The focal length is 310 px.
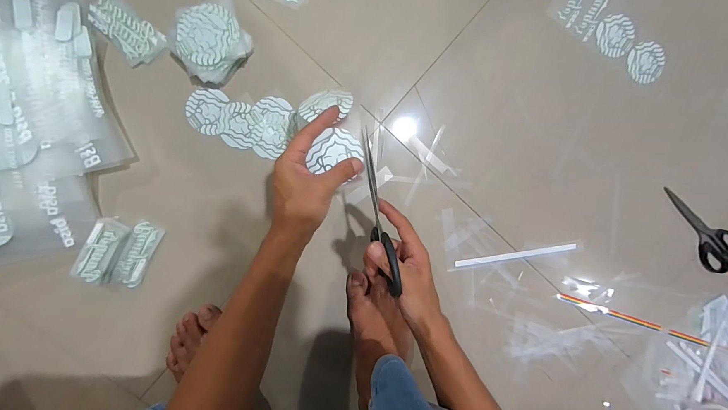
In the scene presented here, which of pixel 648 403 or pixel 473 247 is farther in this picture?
pixel 648 403

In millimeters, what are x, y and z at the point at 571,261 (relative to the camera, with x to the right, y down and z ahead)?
(373, 102, 550)

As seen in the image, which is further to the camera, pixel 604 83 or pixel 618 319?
pixel 618 319

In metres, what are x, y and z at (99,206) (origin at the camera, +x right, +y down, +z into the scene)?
(-0.398, 0.003, 0.461)

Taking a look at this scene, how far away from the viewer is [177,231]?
476mm

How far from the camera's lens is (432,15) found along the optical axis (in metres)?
0.474

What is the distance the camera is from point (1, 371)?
1.584 feet

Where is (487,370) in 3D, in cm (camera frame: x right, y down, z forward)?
(22.1, 29.4, 54.6)

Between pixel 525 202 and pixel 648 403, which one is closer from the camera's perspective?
pixel 525 202

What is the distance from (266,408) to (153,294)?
268 millimetres

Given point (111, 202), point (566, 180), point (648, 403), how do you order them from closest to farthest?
point (111, 202) < point (566, 180) < point (648, 403)

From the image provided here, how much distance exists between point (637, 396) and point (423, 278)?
60.6 centimetres

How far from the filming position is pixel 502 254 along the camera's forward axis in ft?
1.756

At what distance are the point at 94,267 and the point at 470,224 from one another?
583 millimetres

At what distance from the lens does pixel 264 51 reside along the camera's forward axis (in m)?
0.461

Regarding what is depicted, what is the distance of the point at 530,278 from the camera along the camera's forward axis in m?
0.545

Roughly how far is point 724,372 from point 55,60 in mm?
1265

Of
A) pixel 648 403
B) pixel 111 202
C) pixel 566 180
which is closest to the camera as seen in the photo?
pixel 111 202

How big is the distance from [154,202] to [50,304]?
0.233 meters

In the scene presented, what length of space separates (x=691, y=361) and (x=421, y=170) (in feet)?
2.198

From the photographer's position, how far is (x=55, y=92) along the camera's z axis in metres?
0.398

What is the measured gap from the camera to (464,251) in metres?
0.527

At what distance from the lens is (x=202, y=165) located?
1.550 ft
